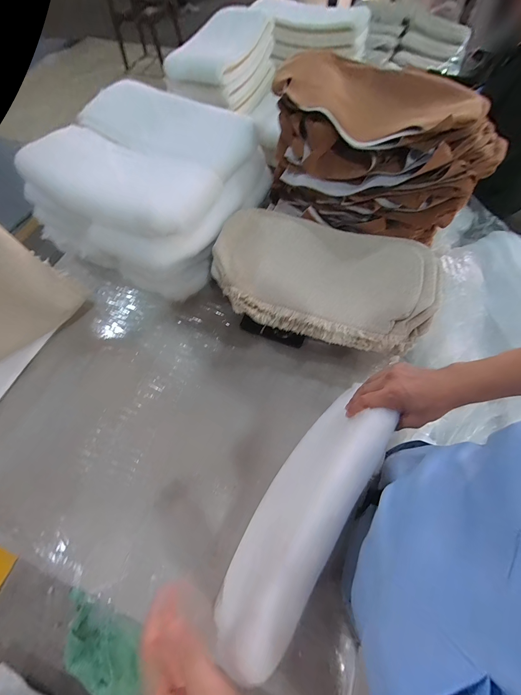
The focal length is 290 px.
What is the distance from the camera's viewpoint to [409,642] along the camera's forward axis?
183 millimetres

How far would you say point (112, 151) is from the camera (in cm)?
67.0

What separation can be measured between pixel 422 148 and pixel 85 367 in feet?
2.947

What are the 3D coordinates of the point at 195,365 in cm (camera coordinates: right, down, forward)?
(-15.5, 4.4, 68.8)

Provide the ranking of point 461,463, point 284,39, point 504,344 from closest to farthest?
point 461,463 < point 504,344 < point 284,39

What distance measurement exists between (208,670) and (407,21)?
300.4 centimetres

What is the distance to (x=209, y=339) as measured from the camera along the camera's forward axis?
72.4 centimetres

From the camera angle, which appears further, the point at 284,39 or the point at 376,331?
the point at 284,39

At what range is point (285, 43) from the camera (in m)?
1.038

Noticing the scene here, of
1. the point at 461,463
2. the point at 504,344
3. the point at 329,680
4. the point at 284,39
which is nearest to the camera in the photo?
the point at 461,463

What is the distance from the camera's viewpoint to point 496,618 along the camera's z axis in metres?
0.159

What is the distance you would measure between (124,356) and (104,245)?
0.854 feet

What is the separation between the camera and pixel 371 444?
1.314 ft

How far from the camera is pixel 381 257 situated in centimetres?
65.8

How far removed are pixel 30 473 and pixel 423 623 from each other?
709 millimetres

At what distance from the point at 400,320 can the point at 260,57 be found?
1094 millimetres

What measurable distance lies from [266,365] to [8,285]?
0.527 metres

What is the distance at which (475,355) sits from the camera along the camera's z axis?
794 mm

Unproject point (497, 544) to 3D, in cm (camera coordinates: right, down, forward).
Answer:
(15.5, 12.9, 18.8)

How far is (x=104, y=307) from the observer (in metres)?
0.787

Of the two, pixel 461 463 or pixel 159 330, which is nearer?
pixel 461 463

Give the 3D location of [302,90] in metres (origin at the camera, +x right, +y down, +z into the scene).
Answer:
(0.090, -0.547, 0.611)

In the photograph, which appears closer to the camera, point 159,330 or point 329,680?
point 329,680
